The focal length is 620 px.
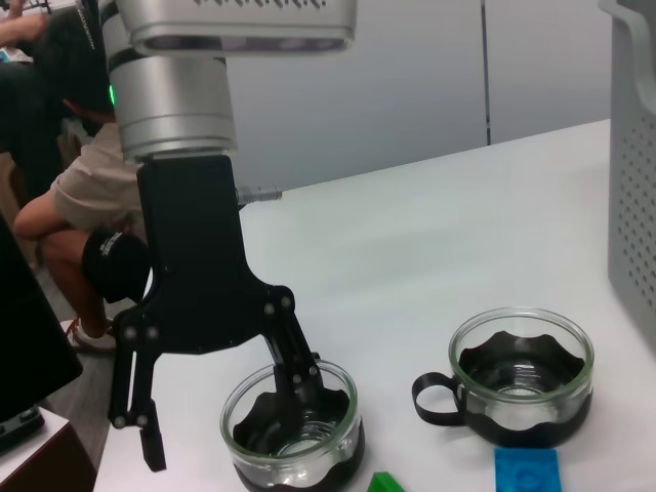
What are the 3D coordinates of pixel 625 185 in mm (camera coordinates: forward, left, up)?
(372, -173, 38)

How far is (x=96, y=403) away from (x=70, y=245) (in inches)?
16.18

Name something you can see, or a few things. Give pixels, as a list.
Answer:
- glass teacup [295,424]

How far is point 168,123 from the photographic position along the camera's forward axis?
0.270 metres

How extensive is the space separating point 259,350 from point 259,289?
0.176m

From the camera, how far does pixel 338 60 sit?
725 mm

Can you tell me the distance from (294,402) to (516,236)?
25.4cm

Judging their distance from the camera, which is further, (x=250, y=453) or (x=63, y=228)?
(x=63, y=228)

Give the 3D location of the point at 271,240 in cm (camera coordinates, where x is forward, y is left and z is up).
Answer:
(59.3, 6.1, 0.8)

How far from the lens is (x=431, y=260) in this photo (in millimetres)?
512

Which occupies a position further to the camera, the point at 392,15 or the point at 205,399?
the point at 392,15

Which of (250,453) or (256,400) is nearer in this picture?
(250,453)

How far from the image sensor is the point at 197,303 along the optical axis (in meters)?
0.282

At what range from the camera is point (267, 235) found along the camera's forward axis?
1.979ft

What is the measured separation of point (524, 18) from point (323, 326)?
1.490 feet

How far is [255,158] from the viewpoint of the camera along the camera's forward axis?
0.791 meters

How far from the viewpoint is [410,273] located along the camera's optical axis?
0.502 meters

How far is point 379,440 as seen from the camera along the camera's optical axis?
1.204 ft
